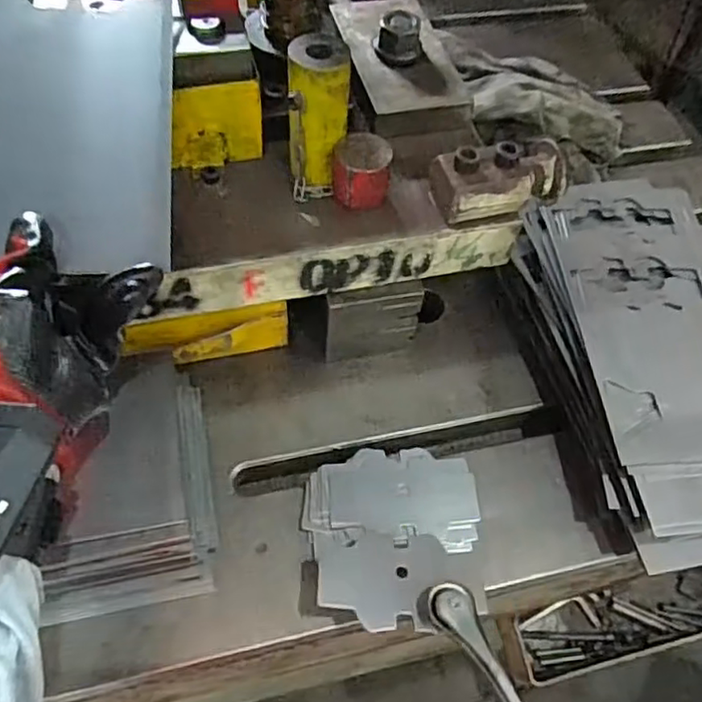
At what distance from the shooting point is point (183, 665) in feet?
1.38

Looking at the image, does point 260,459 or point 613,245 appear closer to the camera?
point 260,459

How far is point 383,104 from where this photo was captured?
49.3 cm

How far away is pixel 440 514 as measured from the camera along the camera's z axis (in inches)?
18.29

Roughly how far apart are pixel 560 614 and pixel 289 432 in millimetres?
409

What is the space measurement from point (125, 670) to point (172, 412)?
0.554 ft

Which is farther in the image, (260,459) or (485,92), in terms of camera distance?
(485,92)

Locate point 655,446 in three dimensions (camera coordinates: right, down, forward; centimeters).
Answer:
(21.3, 6.7, 45.1)

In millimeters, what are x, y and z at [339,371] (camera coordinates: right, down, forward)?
(-10, 17, 536)

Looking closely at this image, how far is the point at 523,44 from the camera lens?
2.856 ft

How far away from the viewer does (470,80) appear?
0.70 meters

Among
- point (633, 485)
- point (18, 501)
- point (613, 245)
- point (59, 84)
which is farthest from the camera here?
point (613, 245)

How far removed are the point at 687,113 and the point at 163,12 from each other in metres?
2.53

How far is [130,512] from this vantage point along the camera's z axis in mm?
382

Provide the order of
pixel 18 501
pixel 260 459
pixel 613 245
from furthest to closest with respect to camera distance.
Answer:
pixel 613 245
pixel 260 459
pixel 18 501

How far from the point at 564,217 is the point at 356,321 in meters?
0.22

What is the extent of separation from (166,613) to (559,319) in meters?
0.36

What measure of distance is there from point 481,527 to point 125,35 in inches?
16.25

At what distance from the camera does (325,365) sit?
537 mm

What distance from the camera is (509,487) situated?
1.636ft

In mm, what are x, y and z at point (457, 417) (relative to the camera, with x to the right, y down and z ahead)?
(88, 55, 533)

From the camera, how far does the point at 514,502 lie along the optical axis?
494 mm

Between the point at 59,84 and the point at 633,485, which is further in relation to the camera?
the point at 633,485
